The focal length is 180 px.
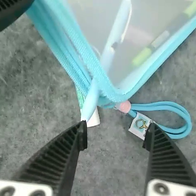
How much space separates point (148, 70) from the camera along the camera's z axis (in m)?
0.204

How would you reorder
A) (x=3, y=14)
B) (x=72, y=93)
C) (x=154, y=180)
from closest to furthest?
1. (x=154, y=180)
2. (x=3, y=14)
3. (x=72, y=93)

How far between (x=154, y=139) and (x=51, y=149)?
6.0 cm

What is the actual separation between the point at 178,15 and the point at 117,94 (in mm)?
158

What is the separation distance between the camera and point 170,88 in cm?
23.6

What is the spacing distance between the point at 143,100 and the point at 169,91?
0.037 meters

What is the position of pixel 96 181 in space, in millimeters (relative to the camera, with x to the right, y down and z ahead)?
(-2, 100, 223)

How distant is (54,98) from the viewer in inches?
8.59

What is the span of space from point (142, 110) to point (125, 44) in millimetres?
86

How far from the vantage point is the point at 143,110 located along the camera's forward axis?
0.228 meters

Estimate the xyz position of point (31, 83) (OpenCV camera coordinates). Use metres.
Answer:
(-0.077, -0.017, 0.215)

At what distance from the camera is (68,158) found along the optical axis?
0.097 m

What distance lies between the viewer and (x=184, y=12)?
0.787 ft

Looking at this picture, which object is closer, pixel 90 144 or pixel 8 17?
pixel 8 17

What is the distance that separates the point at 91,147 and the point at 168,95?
118 mm

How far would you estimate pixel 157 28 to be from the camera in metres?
0.235

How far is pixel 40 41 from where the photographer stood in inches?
8.55

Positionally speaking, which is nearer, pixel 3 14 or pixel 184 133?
pixel 3 14

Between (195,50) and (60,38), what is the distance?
184 millimetres

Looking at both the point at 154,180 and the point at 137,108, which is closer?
the point at 154,180

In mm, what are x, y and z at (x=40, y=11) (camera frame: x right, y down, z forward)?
(-44, -66, 143)

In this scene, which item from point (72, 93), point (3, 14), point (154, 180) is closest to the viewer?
point (154, 180)

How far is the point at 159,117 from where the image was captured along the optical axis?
0.234 m
